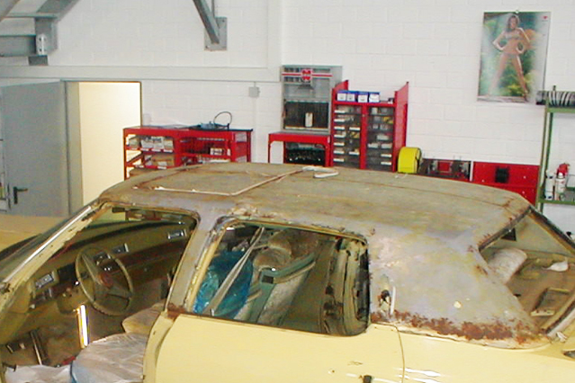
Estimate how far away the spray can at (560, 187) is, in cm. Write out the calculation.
Edge pixels: (561, 172), (559, 201)
Actual size ~ 23.7 cm
Apparent size = sqrt((561 - 559)**2 + (201 - 172)**2) = 29 px
Focal length ~ 910 px
Depth = focal length * actual size / apparent size = 910 * 23.7 / 29 = 743.7 cm
